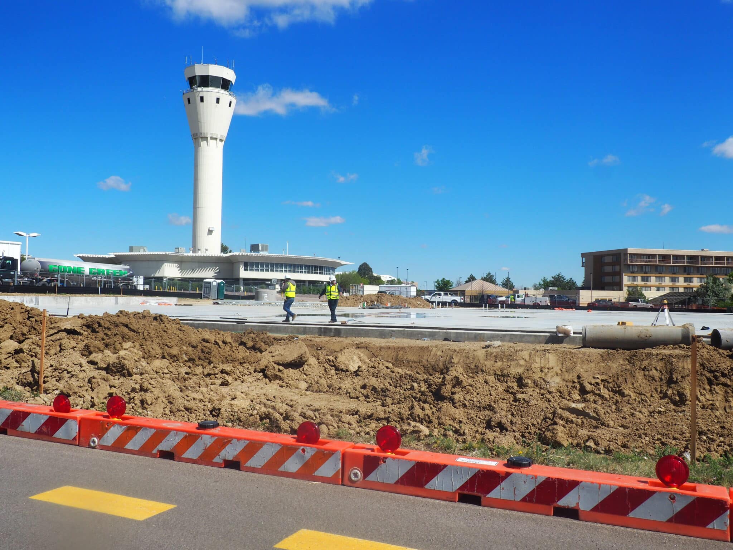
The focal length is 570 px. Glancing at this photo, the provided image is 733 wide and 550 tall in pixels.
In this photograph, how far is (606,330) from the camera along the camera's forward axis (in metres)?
10.8

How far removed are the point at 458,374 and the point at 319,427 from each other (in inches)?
100

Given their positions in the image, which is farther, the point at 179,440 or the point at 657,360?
the point at 657,360

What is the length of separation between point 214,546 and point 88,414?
3.54m

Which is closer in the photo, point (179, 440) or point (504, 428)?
point (179, 440)

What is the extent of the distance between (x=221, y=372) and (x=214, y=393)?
1495mm

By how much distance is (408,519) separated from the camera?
15.3 ft

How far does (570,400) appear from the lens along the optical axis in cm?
868

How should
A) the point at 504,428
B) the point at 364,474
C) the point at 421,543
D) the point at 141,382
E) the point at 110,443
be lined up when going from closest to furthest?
1. the point at 421,543
2. the point at 364,474
3. the point at 110,443
4. the point at 504,428
5. the point at 141,382

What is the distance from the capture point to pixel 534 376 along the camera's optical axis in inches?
373

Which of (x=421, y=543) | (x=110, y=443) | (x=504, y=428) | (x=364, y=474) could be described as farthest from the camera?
(x=504, y=428)

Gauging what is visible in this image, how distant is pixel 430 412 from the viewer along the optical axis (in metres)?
8.30

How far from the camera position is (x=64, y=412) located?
6859mm

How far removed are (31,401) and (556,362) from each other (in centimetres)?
885

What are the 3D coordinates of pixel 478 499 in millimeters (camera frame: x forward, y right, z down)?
(5059, 991, 1990)

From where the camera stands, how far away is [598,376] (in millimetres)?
9297

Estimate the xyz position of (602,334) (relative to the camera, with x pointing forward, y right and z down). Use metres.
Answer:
(10.80, 4.46, 1.13)

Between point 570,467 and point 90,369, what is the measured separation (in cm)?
853

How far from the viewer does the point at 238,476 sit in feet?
18.6

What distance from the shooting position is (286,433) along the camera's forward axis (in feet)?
26.3

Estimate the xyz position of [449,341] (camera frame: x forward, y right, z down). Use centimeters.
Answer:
(1326, 193, 154)

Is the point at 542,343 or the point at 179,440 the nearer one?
the point at 179,440

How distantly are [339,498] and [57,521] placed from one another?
227 centimetres
